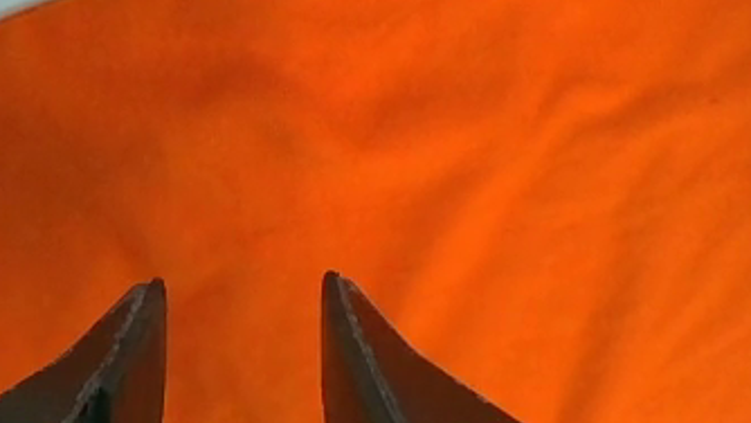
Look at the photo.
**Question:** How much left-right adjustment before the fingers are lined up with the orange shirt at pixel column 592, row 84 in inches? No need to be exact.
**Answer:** The TCP must translate sideways to align with the orange shirt, by 3 in to the right.

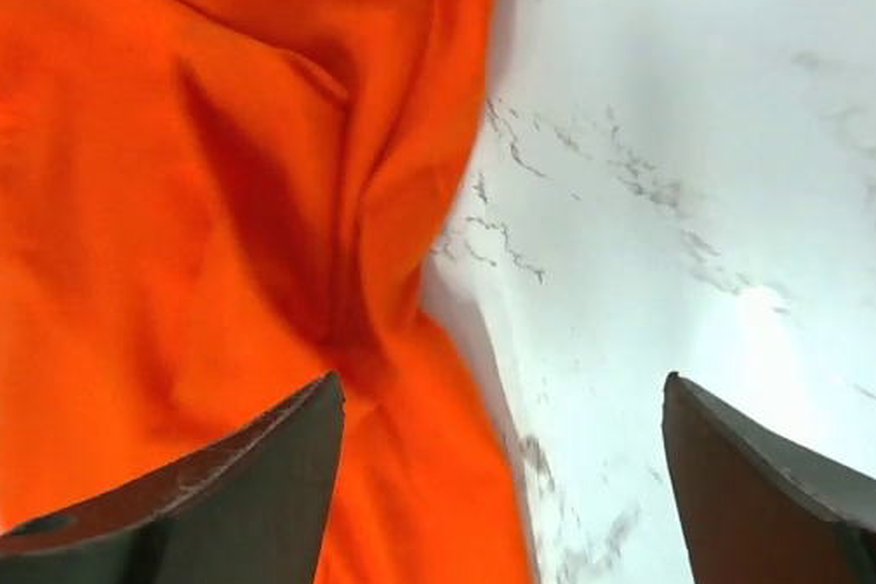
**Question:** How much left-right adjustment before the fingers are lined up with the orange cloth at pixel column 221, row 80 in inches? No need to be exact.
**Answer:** The TCP must translate sideways to align with the orange cloth, by 3 in to the left.

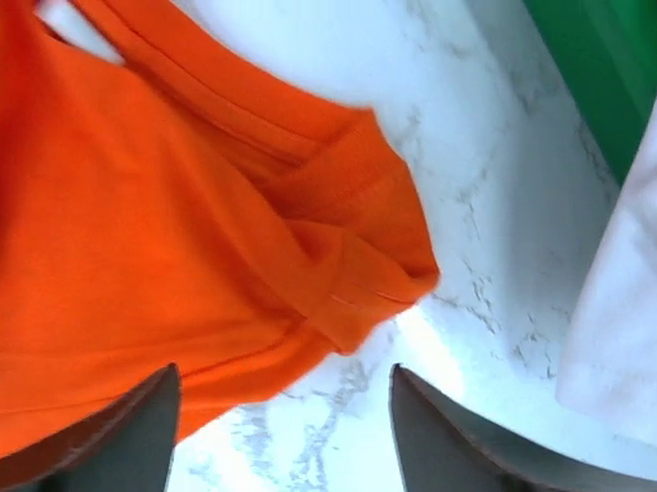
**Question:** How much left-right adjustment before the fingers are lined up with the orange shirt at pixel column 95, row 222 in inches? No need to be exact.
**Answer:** The TCP must translate sideways to align with the orange shirt at pixel column 95, row 222, by 3 in to the left.

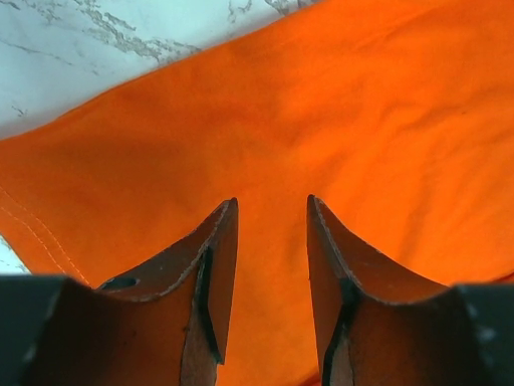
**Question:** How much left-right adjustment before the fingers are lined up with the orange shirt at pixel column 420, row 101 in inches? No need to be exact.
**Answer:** The TCP must translate sideways to align with the orange shirt, by 3 in to the right.

